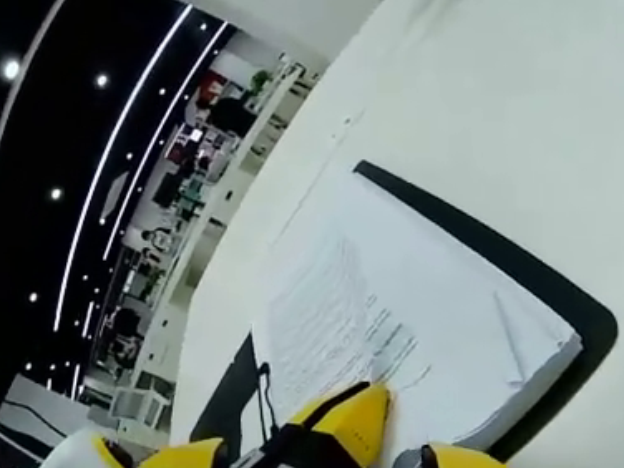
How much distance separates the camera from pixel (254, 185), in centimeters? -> It's roughly 102.9 cm from the lens.
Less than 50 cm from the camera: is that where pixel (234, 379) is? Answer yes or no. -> Yes.
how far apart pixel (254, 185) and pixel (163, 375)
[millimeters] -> Around 2334 mm.
